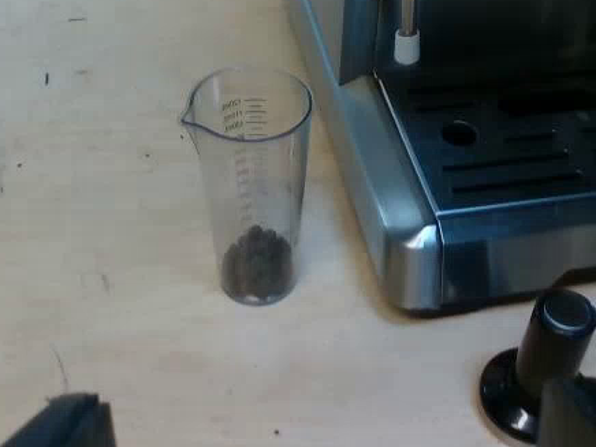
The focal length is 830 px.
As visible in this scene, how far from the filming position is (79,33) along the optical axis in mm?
589

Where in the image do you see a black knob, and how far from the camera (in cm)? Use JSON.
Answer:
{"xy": [543, 358], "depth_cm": 34.0}

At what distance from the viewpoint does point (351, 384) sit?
1.284ft

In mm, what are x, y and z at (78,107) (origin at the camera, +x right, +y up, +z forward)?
(-139, 74, 533)

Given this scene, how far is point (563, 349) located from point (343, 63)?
203mm

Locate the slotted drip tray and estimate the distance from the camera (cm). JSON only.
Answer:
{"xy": [577, 140], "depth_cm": 42.8}

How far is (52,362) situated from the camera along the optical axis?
1.308 ft

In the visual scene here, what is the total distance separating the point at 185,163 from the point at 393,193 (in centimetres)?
14.9

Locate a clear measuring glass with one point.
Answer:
(250, 181)

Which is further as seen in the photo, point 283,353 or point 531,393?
point 283,353

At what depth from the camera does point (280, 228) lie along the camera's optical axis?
0.385 meters

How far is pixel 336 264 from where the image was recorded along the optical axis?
443mm

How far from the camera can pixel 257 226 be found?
37.8 cm

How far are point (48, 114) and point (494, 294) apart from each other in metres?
0.299

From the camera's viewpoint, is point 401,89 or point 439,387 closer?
point 439,387

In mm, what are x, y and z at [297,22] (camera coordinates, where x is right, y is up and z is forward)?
(0, 133, 559)

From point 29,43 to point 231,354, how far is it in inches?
11.81

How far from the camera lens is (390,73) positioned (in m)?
0.463

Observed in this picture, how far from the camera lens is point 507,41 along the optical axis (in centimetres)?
46.5

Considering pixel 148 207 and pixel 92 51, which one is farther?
pixel 92 51
